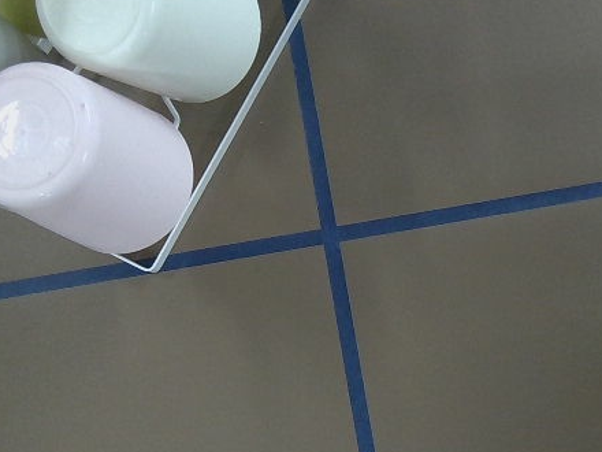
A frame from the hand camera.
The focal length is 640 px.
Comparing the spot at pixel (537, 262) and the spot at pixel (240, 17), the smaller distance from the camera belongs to the spot at pixel (240, 17).
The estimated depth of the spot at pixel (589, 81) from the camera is 16 in.
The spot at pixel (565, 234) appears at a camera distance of 16 in.
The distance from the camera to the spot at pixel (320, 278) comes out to 16 in.
